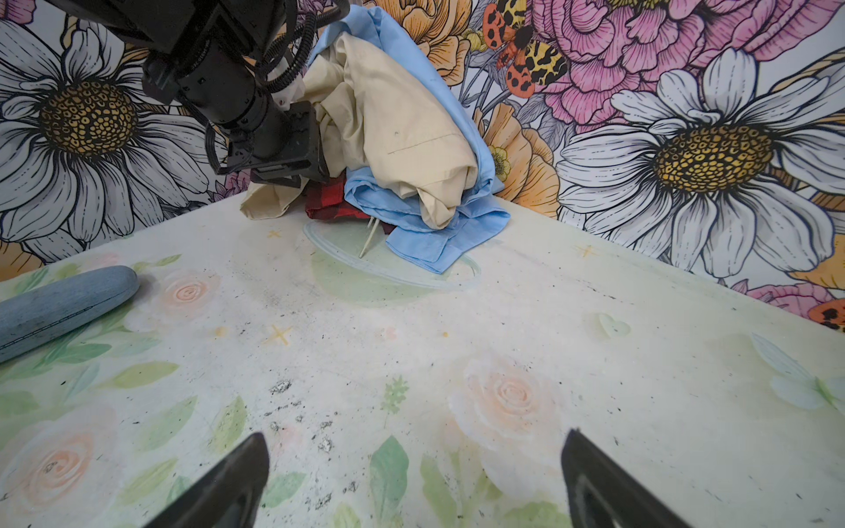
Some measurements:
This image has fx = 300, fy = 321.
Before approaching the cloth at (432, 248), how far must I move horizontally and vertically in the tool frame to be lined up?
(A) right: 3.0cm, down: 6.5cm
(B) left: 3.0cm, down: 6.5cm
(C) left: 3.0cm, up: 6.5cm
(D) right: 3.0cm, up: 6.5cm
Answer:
A
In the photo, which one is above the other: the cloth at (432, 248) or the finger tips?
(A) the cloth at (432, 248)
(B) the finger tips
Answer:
A
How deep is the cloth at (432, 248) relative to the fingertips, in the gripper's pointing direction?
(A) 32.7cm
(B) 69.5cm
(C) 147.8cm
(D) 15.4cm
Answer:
A
